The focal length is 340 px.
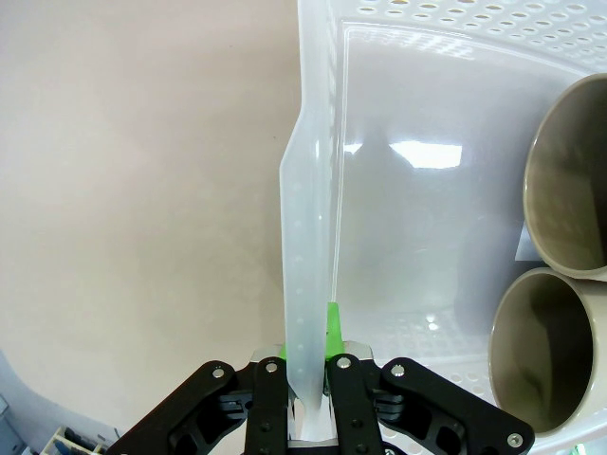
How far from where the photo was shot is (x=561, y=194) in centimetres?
15.8

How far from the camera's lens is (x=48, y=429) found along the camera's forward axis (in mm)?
378

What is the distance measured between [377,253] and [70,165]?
0.208 metres

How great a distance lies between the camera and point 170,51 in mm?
160

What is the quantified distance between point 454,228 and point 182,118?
0.163m

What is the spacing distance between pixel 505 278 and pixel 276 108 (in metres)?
0.168

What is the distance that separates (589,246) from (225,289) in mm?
230

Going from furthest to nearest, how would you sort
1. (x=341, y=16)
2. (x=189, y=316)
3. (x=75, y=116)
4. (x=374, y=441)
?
(x=189, y=316) → (x=75, y=116) → (x=341, y=16) → (x=374, y=441)

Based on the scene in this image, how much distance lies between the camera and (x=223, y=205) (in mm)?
190

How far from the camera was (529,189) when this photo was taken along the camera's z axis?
0.516ft

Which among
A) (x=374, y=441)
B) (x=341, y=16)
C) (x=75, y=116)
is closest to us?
(x=374, y=441)

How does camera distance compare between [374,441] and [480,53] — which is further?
[480,53]

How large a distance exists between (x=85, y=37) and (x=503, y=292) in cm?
31.0

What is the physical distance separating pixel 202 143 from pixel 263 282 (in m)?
0.089

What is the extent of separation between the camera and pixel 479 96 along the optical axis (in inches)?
6.09

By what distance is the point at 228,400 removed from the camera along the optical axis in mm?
93

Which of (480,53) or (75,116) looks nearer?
(480,53)

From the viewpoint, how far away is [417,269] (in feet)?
0.622

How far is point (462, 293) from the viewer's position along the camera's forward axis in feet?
0.631

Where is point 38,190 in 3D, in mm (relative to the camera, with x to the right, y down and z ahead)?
(-201, -32, 204)

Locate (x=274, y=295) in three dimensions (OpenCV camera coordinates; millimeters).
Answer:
(-18, 39, 208)

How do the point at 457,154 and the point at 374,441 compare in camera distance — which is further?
the point at 457,154

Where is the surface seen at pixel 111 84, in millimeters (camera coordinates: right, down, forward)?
(-115, -88, 170)
